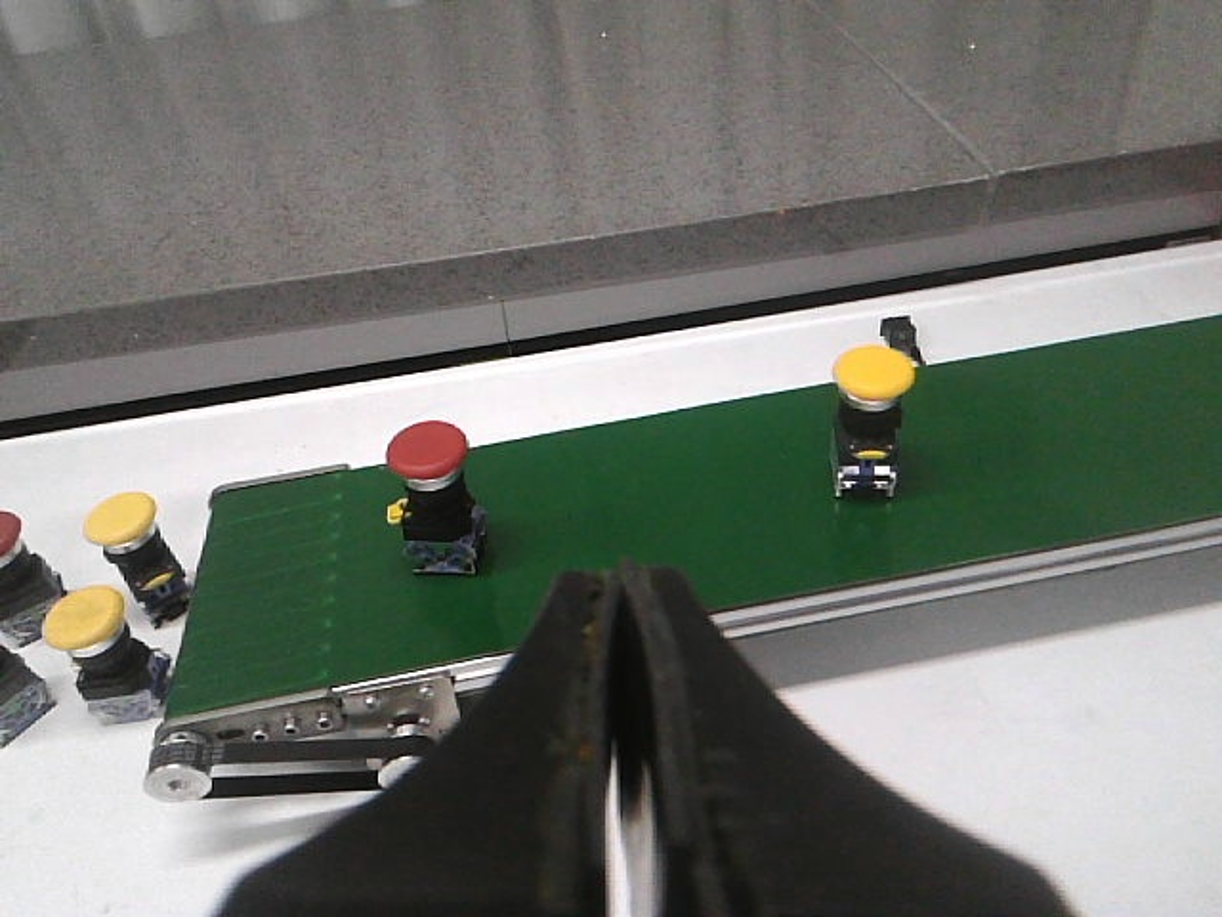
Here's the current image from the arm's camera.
How broad is the red button @ (x=426, y=449)?
A) 1.7 cm B) 3.7 cm
B)
